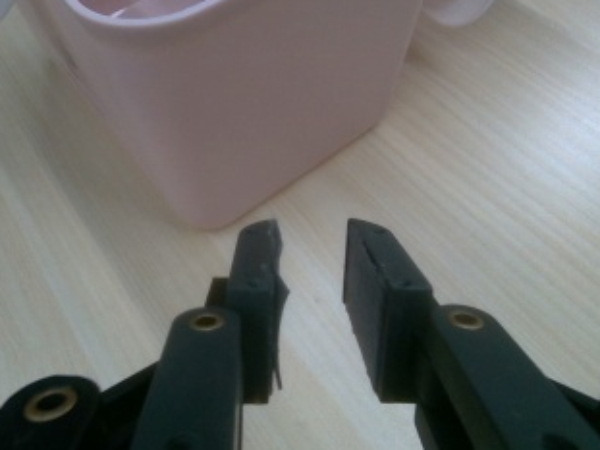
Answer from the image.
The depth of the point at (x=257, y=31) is 0.141 meters.
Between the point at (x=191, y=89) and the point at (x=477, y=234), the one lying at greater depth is the point at (x=477, y=234).
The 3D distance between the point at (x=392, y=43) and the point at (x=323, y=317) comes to 0.138 meters.
